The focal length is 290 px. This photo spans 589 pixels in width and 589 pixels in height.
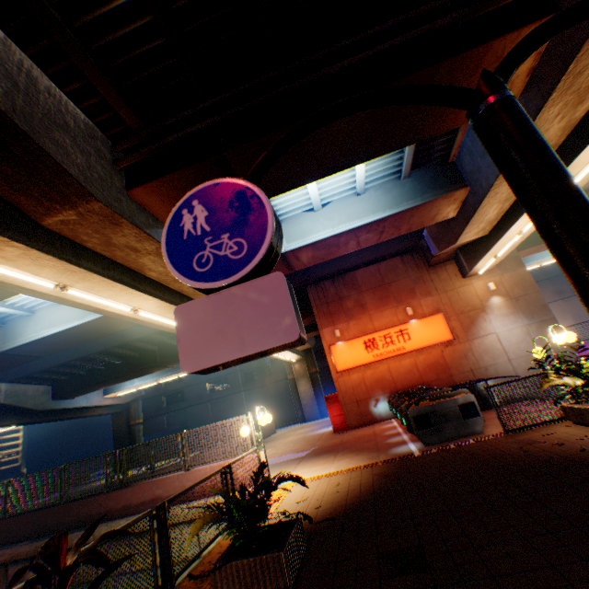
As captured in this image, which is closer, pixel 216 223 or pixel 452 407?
pixel 216 223

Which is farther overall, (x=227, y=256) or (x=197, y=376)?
(x=197, y=376)

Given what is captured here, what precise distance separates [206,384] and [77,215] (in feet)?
140

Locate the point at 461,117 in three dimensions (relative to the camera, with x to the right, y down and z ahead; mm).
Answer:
(4252, -4509, 7496)

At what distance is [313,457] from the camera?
11.4 meters

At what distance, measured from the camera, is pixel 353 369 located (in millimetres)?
17156

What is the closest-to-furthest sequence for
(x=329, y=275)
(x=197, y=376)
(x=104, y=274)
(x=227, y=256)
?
(x=227, y=256)
(x=104, y=274)
(x=329, y=275)
(x=197, y=376)

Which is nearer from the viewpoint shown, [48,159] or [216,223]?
[216,223]

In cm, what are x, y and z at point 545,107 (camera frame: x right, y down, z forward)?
(572, -428, 672)

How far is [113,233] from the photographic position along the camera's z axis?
6.93 meters

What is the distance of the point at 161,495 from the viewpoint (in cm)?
984

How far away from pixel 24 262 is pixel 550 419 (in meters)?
12.6

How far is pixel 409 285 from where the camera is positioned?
58.3 feet

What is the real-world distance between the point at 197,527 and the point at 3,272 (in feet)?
21.2

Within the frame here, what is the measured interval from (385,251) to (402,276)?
1992 mm

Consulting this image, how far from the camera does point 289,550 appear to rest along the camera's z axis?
3.89 meters

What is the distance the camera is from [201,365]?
46.1 inches

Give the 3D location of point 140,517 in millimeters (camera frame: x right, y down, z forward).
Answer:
(-2370, 3431, 4527)

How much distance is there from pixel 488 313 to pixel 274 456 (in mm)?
13715

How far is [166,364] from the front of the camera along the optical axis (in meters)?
24.6

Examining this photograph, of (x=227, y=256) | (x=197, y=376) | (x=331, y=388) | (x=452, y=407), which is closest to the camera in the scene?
(x=227, y=256)

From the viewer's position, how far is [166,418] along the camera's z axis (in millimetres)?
45031

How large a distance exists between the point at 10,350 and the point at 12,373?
516 inches
